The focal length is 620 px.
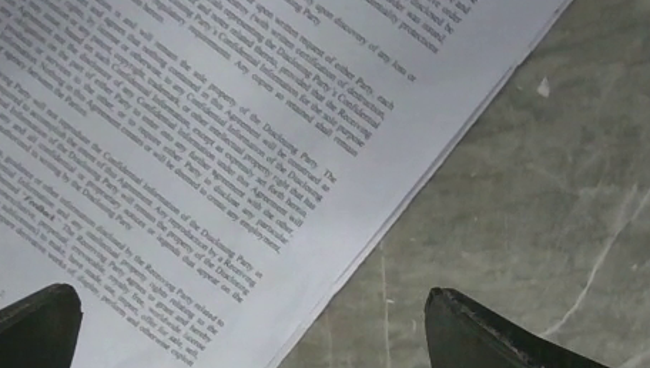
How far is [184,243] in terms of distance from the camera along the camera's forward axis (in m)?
0.243

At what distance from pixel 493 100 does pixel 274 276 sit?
105 millimetres

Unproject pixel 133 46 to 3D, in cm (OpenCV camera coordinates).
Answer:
(-7.6, -5.4, 24.0)

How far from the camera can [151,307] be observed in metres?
0.246

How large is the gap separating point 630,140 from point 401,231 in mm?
87

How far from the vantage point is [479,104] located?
233 millimetres

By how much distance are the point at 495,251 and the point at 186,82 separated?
13.5 centimetres

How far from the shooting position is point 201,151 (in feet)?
0.791

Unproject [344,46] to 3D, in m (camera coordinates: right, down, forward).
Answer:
(0.006, -0.051, 0.235)

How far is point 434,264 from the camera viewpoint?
0.784ft

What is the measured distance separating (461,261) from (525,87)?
6.8 cm

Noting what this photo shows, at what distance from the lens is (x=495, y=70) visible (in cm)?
23.2

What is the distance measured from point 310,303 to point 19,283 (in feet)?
0.401

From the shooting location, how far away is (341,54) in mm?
235

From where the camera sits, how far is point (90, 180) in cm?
24.4

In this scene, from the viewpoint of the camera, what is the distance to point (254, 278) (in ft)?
0.797

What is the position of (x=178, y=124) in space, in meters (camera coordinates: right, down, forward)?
(-0.058, -0.023, 0.241)

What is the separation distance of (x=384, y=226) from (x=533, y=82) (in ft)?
0.245
